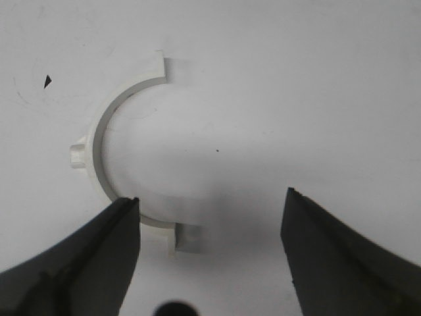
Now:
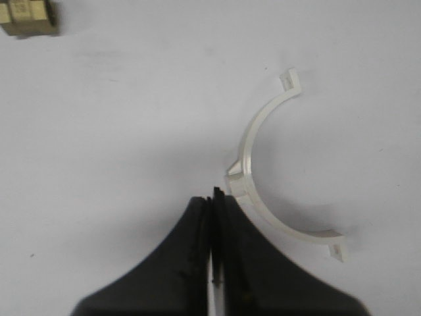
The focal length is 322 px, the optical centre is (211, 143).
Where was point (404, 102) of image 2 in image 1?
out of view
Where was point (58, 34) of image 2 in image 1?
out of view
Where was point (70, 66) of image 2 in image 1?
out of view
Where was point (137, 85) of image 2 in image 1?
[344, 23]
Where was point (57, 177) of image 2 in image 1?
[256, 87]
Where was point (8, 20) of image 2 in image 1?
out of view
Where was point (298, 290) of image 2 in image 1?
on the gripper
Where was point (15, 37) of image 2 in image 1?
out of view
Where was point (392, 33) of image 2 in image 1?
out of view
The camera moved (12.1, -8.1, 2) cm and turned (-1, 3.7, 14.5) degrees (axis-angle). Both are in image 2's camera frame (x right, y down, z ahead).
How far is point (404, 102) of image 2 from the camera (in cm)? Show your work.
Match in image 1: out of view, so can't triangulate
Depth by eye ≈ 27.1 cm
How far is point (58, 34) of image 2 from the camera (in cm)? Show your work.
Match in image 1: out of view, so can't triangulate
Depth by eye ≈ 25.0 cm
